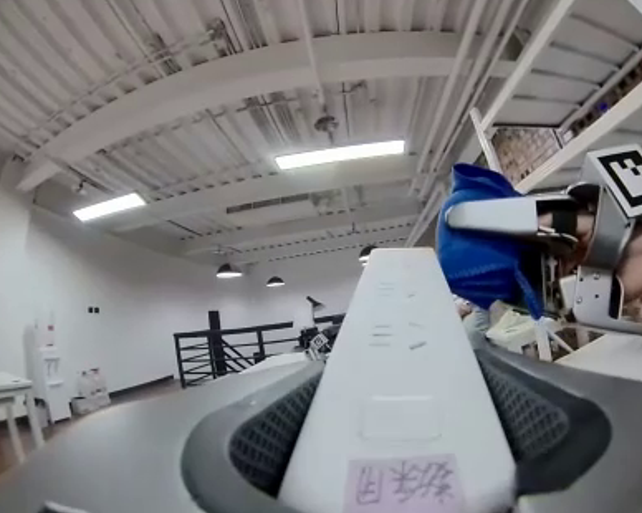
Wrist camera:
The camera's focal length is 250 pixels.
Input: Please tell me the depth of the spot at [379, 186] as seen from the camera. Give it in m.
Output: The estimated depth of the spot at [379, 186] from the camera is 3.64m.
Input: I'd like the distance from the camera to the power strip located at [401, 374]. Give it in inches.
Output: In camera coordinates, the power strip located at [401, 374] has a depth of 3in.
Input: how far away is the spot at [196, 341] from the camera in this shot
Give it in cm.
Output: From where the picture was taken, the spot at [196, 341] is about 376cm away.
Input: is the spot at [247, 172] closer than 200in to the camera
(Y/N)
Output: Y
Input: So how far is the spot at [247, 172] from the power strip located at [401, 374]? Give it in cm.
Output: From the spot at [247, 172] to the power strip located at [401, 374] it is 345cm.
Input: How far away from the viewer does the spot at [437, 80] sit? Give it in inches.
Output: The spot at [437, 80] sits 69in from the camera.
